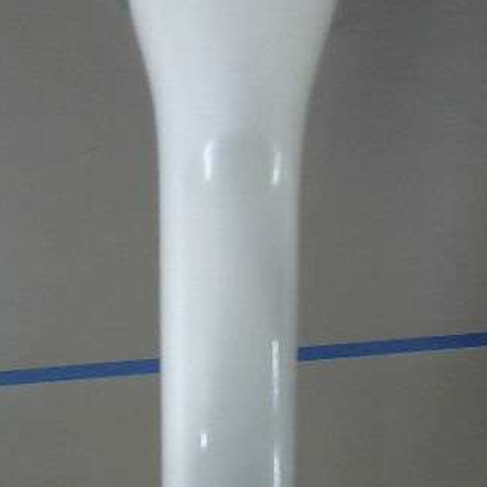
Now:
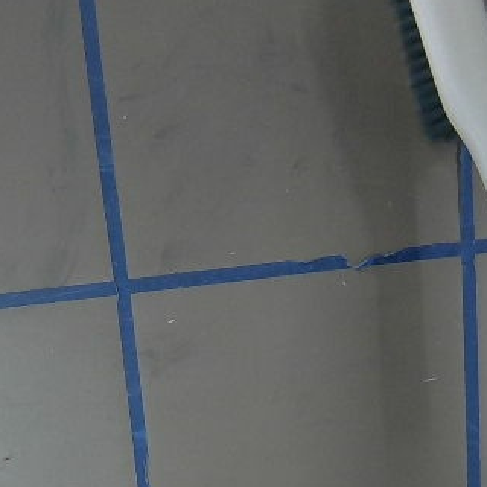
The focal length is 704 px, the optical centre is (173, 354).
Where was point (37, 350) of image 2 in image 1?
out of view
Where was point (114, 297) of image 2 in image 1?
out of view
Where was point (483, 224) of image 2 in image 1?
out of view
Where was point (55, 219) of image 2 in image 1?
out of view
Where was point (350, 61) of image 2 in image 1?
out of view
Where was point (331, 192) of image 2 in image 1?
out of view
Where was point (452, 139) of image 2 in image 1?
out of view
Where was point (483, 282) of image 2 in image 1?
out of view
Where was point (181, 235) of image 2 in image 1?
out of view
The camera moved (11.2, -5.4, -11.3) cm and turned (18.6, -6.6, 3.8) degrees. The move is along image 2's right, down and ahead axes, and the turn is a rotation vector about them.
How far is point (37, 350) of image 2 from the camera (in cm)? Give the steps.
In image 1: out of view, so can't triangulate
Depth by eye ≈ 47.8 cm
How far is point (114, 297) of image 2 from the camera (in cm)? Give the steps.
In image 1: out of view, so can't triangulate
Depth by eye ≈ 47.4 cm
